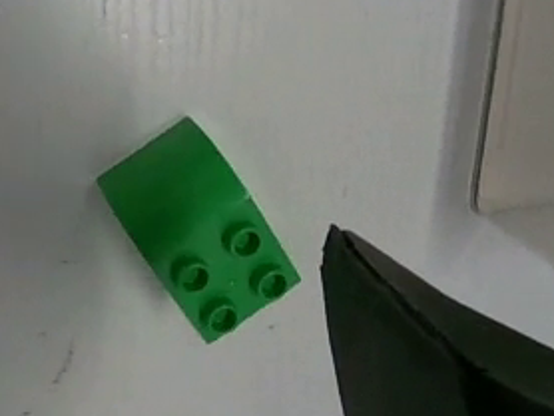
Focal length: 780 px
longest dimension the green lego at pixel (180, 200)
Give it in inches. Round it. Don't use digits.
Two inches.
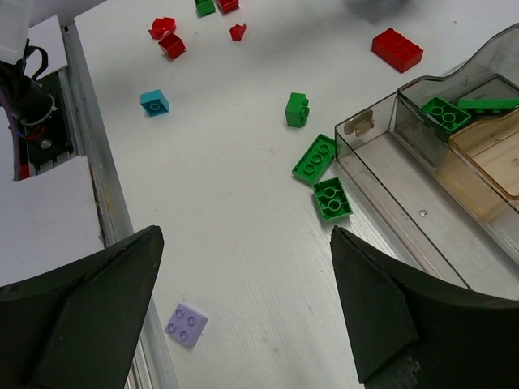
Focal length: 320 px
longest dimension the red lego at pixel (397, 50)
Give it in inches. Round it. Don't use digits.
Three inches.
